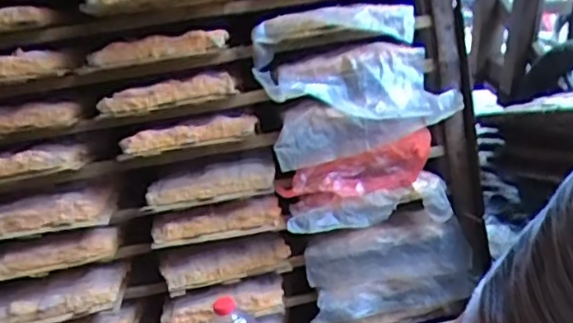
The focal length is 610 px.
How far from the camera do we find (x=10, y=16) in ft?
2.953

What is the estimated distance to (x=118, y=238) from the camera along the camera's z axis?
1017 millimetres

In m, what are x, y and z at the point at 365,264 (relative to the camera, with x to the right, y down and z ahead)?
(0.134, 0.176, 1.038)

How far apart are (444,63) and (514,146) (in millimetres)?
187

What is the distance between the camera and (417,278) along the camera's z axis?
1.069 metres

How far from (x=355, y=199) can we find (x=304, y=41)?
27.2cm

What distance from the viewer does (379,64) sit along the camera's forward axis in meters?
1.015

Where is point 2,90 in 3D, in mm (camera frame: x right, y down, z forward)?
(-427, -107, 915)

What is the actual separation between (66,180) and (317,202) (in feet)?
1.314

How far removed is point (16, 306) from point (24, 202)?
0.555 ft

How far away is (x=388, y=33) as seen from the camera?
1012 millimetres

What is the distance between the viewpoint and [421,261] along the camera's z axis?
1.071 m

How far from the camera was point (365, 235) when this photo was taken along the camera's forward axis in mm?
1025

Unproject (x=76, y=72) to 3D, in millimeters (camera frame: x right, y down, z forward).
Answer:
(-322, -135, 931)

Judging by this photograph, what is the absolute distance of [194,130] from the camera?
3.089 ft

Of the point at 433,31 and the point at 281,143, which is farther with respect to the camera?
the point at 433,31

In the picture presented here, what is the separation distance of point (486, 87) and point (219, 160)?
130.6 centimetres

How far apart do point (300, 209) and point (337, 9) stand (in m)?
0.334

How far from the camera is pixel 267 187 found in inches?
39.34

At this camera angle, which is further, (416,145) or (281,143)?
(416,145)
